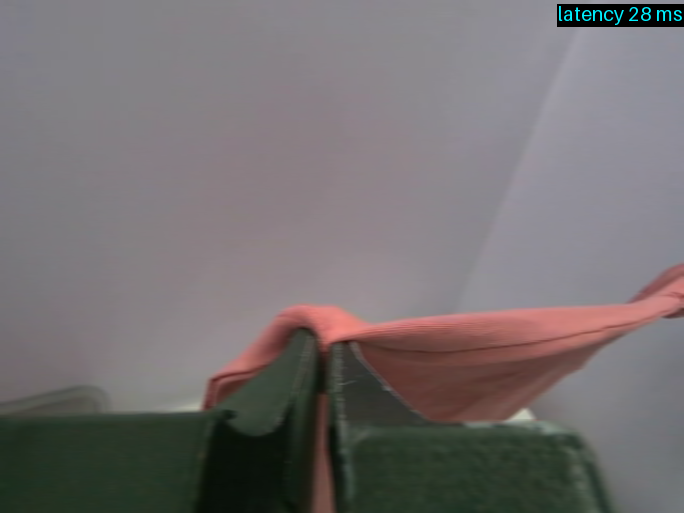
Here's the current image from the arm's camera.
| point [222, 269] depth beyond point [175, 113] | 165mm |
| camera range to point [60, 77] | 452mm |
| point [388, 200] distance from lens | 810mm |
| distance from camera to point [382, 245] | 871mm |
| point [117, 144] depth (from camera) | 517mm |
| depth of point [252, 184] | 642mm |
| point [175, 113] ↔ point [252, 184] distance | 150mm |
